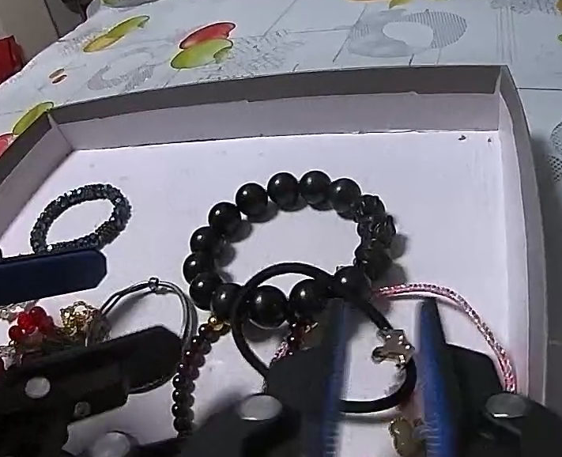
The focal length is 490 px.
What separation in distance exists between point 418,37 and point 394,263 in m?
0.209

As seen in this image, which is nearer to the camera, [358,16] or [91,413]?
[91,413]

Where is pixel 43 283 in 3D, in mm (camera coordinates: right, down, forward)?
(-94, 22, 174)

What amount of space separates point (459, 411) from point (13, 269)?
160 millimetres

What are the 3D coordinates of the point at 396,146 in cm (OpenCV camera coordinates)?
(5.5, -3.9, 22.7)

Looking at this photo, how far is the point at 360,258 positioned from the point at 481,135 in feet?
0.320

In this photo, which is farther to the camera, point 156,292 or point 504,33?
point 504,33

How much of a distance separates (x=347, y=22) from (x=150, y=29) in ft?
0.762

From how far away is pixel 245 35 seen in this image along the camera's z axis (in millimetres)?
394

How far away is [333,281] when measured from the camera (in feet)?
0.532

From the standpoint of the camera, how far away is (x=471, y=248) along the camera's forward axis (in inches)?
6.85

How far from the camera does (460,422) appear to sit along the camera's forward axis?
77mm

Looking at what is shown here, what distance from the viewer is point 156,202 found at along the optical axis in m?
0.250

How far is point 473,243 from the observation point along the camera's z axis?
0.175 meters

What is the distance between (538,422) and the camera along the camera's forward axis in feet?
0.225

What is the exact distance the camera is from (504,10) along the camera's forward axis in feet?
1.056

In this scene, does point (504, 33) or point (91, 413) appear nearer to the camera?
point (91, 413)

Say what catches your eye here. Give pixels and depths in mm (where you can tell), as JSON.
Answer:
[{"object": "large black bead bracelet", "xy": [297, 233]}, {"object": "silver bangle", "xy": [147, 304]}, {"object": "shallow white tray", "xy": [511, 186]}, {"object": "thin pink cord bracelet", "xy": [463, 312]}, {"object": "blue beaded bracelet", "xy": [84, 217]}, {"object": "star charm", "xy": [384, 352], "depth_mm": 144}]
